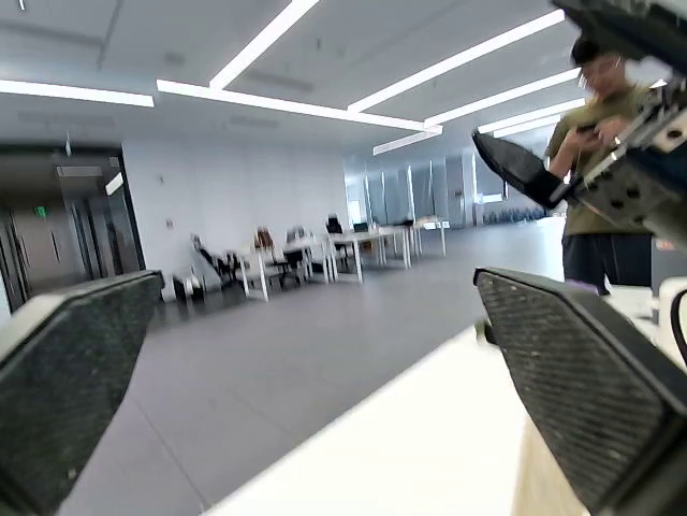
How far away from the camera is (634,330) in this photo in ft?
0.211

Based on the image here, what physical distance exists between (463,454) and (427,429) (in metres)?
0.065

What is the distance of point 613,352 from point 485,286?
0.130 feet

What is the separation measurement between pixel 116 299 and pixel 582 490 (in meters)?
0.116

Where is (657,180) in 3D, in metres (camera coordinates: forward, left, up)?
(0.170, -0.167, 0.048)

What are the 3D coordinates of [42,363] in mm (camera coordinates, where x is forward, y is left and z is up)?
(66, 60, -19)

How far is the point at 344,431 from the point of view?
1.622ft

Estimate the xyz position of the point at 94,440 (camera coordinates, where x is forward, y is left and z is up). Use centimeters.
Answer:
(7.8, 5.9, -4.1)

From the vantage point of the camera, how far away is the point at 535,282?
8.0cm

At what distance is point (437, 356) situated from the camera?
2.278 ft

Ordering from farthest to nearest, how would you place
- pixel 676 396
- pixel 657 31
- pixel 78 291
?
1. pixel 657 31
2. pixel 78 291
3. pixel 676 396

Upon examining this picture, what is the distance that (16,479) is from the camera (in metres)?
0.061

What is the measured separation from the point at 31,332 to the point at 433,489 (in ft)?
1.392

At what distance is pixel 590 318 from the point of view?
6.7 centimetres

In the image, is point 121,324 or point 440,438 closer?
point 121,324

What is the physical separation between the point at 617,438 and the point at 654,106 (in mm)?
206

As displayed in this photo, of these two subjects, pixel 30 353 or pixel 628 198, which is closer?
pixel 30 353

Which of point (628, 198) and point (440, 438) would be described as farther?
point (440, 438)

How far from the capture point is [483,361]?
65.1 centimetres

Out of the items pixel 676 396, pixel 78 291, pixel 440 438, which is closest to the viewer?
pixel 676 396

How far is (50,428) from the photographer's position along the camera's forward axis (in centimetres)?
6.8

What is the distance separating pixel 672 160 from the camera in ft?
0.537
